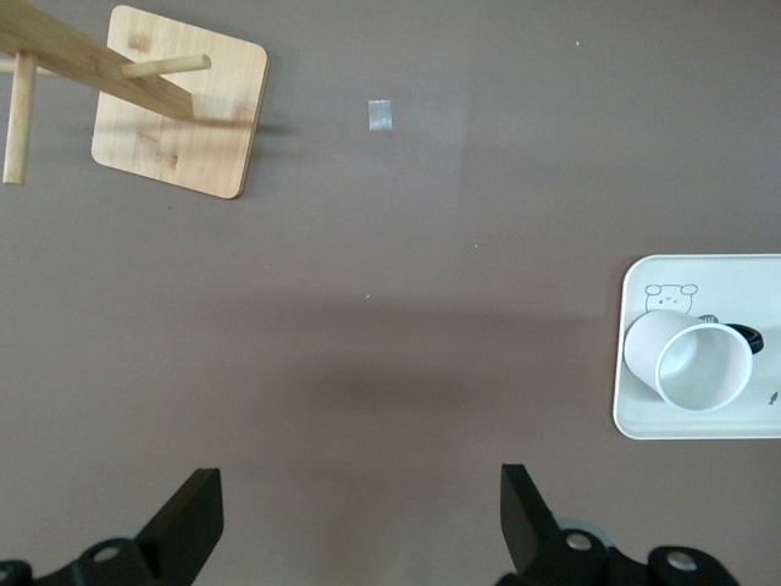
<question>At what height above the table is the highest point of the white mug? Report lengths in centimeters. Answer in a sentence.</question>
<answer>Measured up from the table, the highest point of the white mug is at 8.4 cm.</answer>
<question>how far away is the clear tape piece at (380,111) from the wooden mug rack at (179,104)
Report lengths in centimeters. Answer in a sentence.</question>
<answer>The segment joining the wooden mug rack at (179,104) and the clear tape piece at (380,111) has a length of 19.8 cm.</answer>
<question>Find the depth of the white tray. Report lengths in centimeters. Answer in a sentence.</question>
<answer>The distance between the lens and the white tray is 53.2 cm.</answer>
